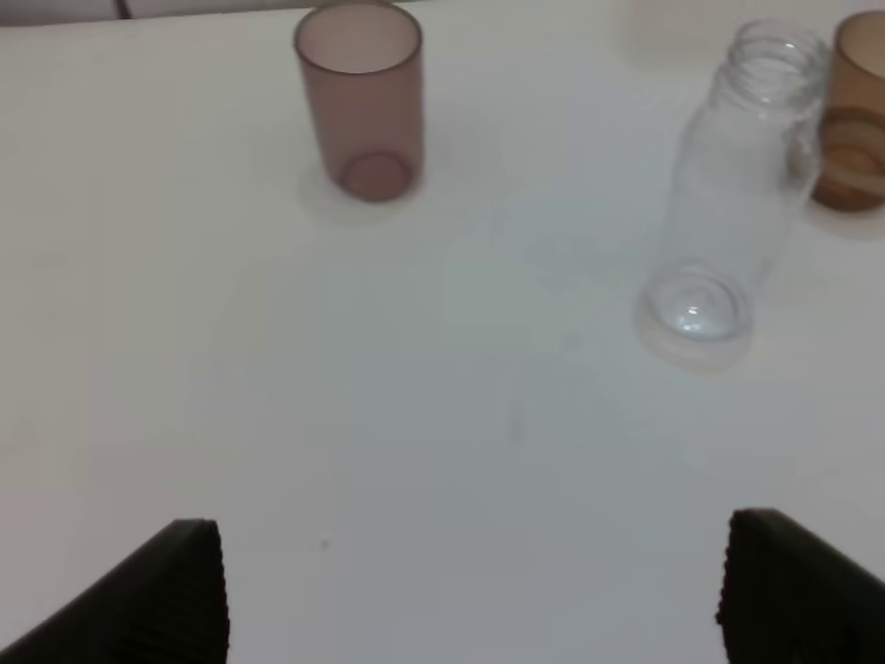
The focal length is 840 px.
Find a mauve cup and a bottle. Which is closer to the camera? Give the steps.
Mauve cup: pixel (361, 98), depth ≈ 45.6 cm
Bottle: pixel (729, 179), depth ≈ 38.6 cm
Comparison: 38.6 < 45.6
Closer to the camera: bottle
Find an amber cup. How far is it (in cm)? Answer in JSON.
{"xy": [855, 119], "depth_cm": 47.3}
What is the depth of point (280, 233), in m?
0.506
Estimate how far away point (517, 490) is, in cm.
40.1
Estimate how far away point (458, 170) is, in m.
0.544
